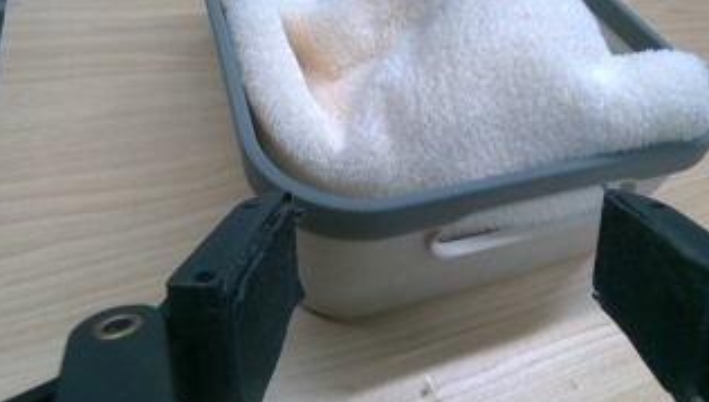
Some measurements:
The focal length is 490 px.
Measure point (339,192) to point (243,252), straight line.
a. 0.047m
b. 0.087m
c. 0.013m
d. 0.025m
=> b.
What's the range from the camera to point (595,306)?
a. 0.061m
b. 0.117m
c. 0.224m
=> c.
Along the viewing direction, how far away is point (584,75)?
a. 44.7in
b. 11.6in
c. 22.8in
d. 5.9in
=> d.
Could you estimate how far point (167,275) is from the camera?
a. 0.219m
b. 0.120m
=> a.
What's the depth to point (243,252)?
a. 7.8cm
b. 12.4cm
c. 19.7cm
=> a.
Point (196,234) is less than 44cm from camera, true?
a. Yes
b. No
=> a.
